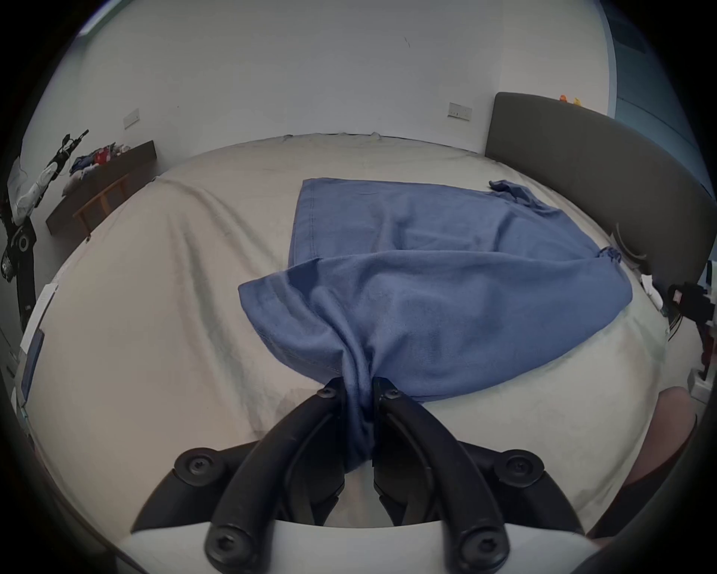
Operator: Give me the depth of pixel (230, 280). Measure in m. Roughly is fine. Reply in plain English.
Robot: Seen from the camera, pixel (230, 280) lies at a depth of 0.17 m.
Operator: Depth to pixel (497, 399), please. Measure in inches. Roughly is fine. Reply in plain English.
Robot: The depth of pixel (497, 399) is 4 in.
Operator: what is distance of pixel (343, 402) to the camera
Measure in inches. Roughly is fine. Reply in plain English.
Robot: The camera sees pixel (343, 402) at a depth of 3 in.
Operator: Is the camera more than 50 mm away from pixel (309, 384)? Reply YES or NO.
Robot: YES
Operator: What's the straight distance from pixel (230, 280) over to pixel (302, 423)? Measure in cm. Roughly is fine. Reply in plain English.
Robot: The 3D distance between pixel (230, 280) and pixel (302, 423) comes to 15 cm.
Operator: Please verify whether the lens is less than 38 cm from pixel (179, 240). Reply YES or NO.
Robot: YES
